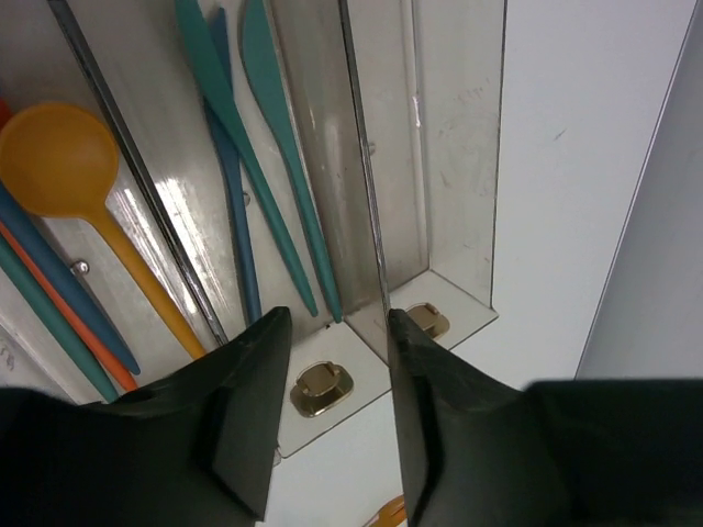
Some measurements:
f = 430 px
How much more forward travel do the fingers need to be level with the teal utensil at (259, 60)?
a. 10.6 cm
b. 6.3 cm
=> a.
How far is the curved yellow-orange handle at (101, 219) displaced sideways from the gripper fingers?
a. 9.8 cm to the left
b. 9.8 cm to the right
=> a.
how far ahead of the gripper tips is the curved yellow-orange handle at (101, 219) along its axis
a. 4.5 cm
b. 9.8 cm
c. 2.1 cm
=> a.
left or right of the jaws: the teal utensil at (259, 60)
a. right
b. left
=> b.
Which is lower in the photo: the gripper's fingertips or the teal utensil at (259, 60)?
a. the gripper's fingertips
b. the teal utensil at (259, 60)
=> a.
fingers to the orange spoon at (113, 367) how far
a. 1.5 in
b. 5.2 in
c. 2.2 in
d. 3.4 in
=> b.
